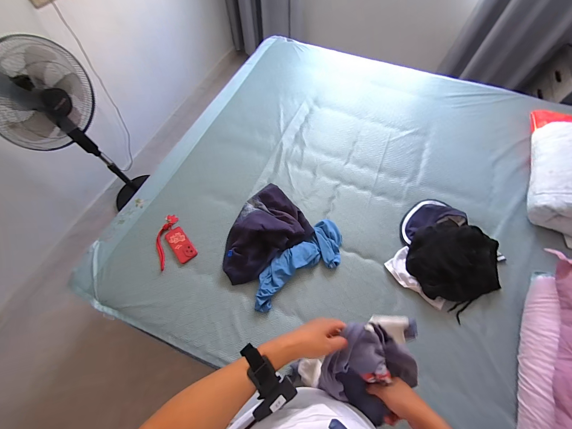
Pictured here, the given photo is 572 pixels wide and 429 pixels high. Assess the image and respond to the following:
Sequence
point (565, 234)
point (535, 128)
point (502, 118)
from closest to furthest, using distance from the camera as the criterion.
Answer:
point (565, 234), point (535, 128), point (502, 118)

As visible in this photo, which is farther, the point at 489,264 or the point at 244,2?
the point at 244,2

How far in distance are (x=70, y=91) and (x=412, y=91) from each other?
5.674 ft

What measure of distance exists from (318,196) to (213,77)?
71.10 inches

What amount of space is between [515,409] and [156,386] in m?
1.462

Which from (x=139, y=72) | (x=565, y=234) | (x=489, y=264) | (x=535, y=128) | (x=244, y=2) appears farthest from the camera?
(x=244, y=2)

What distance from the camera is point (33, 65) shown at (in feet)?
2.755

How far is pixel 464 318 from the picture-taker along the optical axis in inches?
35.96

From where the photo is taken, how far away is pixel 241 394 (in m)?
0.356

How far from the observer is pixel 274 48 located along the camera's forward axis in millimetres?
1682

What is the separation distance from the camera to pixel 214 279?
3.217 ft

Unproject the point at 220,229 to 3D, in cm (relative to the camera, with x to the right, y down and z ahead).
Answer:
(-29.4, 6.9, 108.5)

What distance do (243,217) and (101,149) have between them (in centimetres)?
100.0

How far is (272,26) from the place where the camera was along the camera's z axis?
205.2 cm

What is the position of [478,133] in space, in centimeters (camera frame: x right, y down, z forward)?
(102.1, -42.8, 127.8)

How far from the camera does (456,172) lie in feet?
3.901

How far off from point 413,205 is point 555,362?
2.179 ft

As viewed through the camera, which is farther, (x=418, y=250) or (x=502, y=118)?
(x=502, y=118)

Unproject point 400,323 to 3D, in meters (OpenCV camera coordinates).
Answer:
(0.358, 0.339, 0.751)

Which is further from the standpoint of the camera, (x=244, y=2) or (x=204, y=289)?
(x=244, y=2)

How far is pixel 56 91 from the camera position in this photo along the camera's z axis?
36.71 inches

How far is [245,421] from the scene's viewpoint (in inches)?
14.01

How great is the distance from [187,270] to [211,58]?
2.061 m
